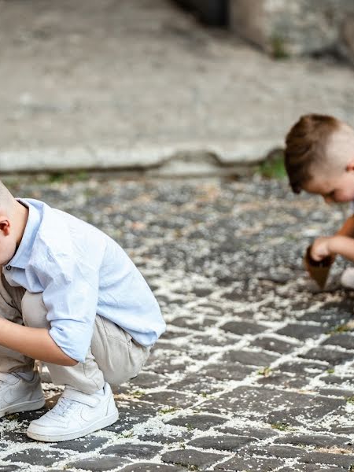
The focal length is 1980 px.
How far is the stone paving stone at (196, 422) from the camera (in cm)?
578.5
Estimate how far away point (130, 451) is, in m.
5.37
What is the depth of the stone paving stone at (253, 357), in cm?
682.8
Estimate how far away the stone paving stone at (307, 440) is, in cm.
553.5
